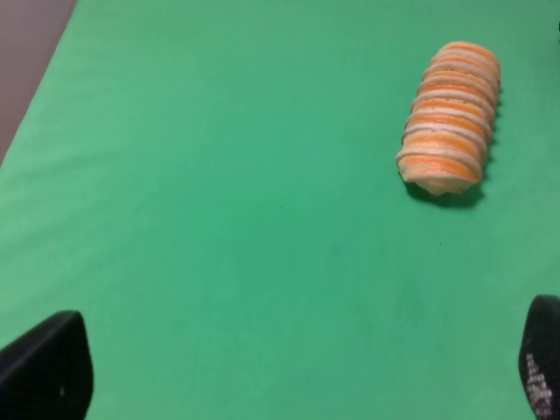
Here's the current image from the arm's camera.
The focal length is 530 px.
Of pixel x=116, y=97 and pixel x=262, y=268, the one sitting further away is pixel x=116, y=97.
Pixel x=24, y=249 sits 37 centimeters from the camera.
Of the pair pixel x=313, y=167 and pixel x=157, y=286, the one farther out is pixel x=313, y=167.
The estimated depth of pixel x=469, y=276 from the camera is 37 centimeters.
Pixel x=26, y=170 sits 40 centimeters from the camera.
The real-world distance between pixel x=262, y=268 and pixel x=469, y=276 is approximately 15 centimeters.
